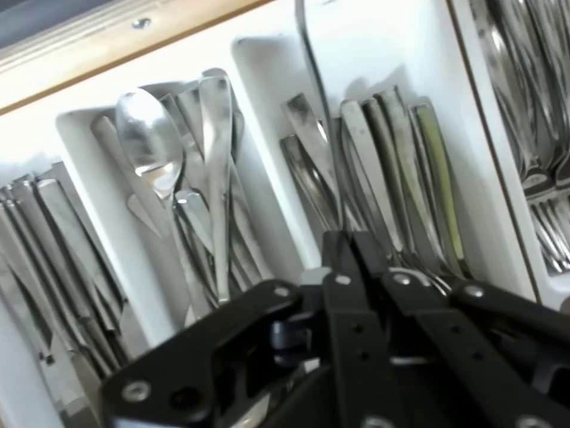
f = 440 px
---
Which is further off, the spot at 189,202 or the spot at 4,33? The spot at 189,202
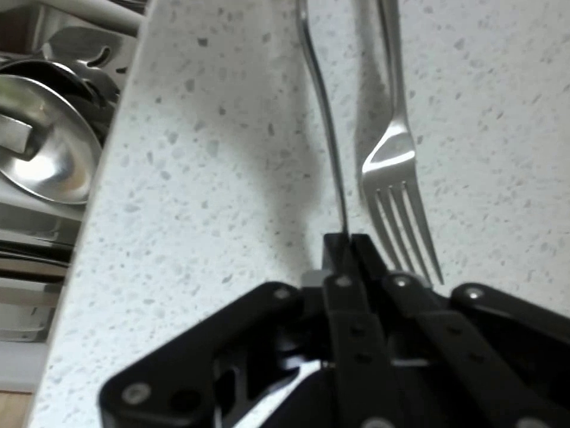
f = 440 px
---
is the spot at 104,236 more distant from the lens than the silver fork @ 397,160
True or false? False
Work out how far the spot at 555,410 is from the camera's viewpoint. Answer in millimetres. Approximately 74 mm
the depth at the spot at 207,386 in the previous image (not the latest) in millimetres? Approximately 88 mm
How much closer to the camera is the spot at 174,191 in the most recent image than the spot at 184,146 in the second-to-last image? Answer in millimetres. 142 mm
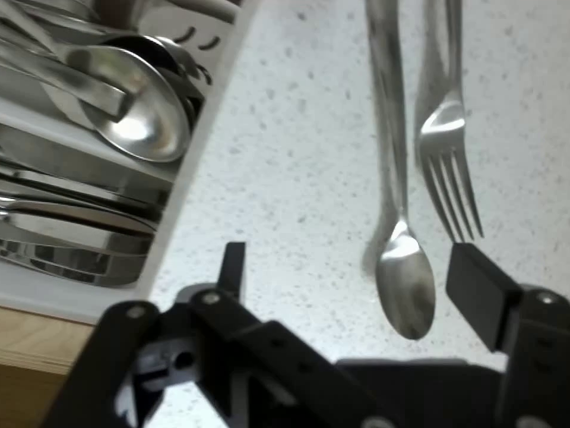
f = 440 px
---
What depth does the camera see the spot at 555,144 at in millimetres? Approximately 248 mm
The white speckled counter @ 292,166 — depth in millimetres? Approximately 204 mm
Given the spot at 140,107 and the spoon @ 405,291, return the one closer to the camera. The spoon @ 405,291
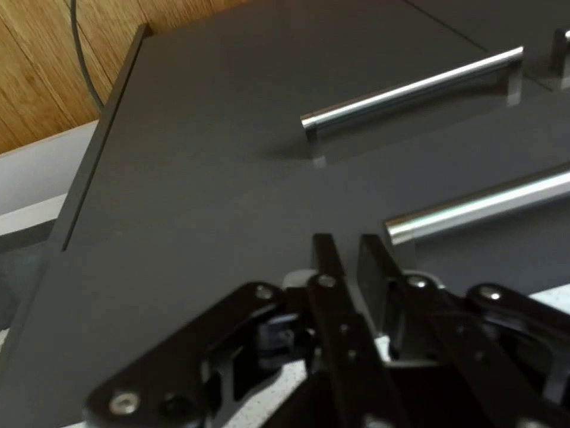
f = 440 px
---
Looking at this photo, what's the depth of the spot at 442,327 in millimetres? Approximately 100 mm
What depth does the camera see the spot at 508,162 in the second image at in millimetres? Approximately 211 mm
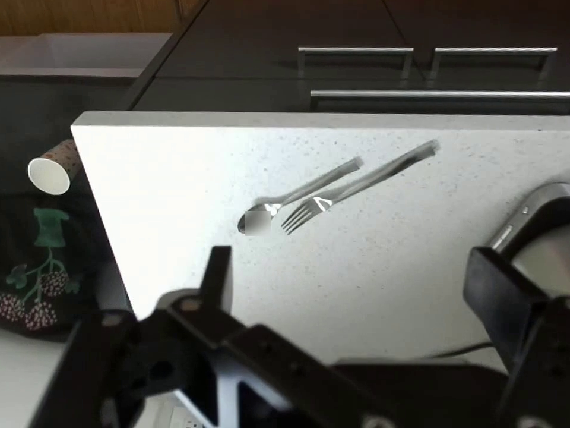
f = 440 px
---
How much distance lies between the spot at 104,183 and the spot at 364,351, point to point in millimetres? Approximately 430 mm
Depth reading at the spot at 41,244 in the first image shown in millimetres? Approximately 309 mm
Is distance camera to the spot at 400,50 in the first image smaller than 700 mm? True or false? True
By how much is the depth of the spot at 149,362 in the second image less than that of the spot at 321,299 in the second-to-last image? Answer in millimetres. 26 mm
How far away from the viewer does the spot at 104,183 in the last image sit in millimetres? Approximately 499 mm
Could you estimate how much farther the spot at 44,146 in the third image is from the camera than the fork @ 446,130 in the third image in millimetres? Approximately 71 mm
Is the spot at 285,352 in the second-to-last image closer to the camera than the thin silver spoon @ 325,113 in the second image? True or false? True
